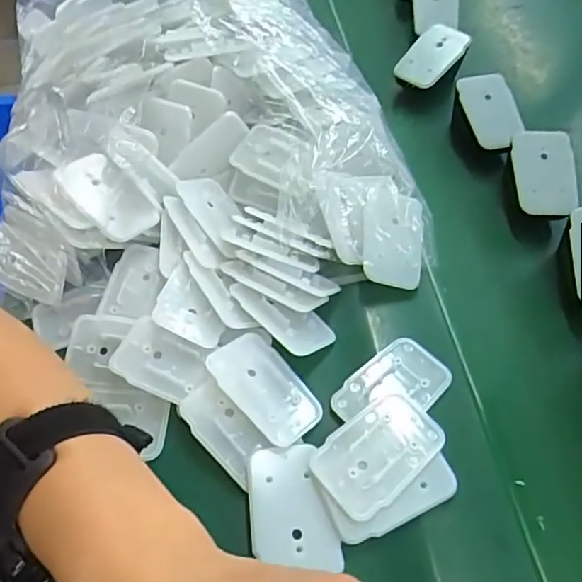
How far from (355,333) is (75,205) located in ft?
0.657

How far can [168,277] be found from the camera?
13.47 inches

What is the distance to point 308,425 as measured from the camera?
30.3 cm

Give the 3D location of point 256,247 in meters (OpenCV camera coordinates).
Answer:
(-0.022, -0.028, 0.344)

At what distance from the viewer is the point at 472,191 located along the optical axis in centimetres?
42.7

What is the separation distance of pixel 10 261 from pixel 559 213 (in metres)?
0.386

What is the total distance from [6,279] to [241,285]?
6.71 inches

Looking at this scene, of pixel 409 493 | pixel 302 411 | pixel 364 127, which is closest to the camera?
pixel 409 493

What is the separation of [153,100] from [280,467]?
273 mm

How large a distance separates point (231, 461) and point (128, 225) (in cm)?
16.6

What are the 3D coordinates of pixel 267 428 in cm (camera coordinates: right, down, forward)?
(-1.3, 7.7, 29.6)

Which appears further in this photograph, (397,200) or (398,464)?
(397,200)

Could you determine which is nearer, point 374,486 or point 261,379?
point 374,486

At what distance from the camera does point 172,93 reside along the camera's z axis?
1.266ft

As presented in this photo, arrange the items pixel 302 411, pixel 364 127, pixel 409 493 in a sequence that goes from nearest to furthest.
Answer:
1. pixel 409 493
2. pixel 302 411
3. pixel 364 127

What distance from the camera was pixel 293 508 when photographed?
11.06 inches

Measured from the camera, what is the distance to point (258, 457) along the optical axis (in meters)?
0.291

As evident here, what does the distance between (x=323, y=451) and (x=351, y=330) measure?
3.33 inches

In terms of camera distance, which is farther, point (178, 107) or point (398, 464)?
point (178, 107)

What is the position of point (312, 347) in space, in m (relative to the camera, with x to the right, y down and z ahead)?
(0.013, 0.035, 0.323)

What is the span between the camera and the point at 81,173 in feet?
1.156

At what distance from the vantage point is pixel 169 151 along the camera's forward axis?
0.386 metres

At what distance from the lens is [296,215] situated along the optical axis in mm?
344
